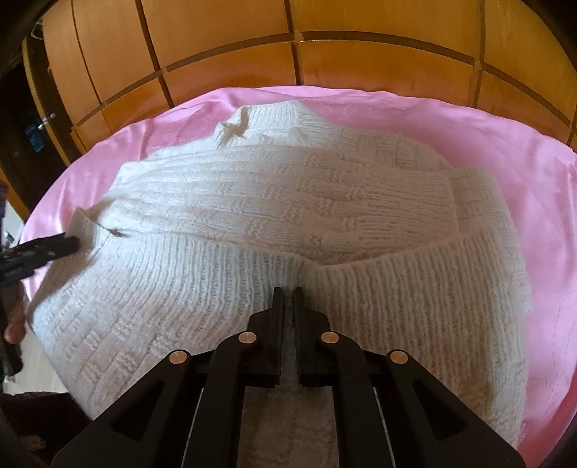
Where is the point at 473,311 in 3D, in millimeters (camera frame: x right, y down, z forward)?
(114, 43, 97)

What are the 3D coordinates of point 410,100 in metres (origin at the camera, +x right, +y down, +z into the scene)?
(0.229, -0.263, 0.312)

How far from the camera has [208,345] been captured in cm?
11.4

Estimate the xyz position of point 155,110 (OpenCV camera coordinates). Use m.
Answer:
(-0.424, -0.415, 0.525)

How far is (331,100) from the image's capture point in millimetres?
351

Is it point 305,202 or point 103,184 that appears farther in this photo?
point 103,184

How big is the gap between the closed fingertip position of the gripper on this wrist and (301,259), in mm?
27

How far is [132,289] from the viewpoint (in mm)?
147

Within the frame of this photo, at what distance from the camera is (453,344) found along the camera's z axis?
0.302 feet

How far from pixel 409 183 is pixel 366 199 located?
1.95 inches

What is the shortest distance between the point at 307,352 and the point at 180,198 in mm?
182

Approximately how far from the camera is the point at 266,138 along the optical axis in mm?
234

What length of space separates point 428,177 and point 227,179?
7.53 inches

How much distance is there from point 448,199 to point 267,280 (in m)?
0.166

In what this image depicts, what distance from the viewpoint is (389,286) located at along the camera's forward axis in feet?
0.397

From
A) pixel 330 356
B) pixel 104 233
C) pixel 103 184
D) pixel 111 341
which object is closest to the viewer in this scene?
pixel 330 356

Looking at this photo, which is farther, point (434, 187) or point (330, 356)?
point (434, 187)

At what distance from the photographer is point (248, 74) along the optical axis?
0.406 meters

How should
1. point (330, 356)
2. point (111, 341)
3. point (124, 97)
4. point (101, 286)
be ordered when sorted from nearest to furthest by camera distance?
point (330, 356) < point (111, 341) < point (101, 286) < point (124, 97)

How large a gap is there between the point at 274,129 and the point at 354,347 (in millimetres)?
250

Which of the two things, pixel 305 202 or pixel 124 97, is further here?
pixel 124 97

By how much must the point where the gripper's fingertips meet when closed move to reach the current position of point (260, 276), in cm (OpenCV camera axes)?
(-1.8, -1.5, 0.6)

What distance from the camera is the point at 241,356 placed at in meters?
0.069

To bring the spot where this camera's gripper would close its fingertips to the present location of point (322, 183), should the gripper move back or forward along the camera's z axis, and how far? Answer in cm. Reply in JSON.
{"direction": "forward", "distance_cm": 5.1}

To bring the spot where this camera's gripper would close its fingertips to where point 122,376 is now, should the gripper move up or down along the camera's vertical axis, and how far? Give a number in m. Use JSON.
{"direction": "down", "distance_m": 0.055}

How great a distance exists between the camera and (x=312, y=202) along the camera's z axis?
170 mm

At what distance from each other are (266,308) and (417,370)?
0.290 ft
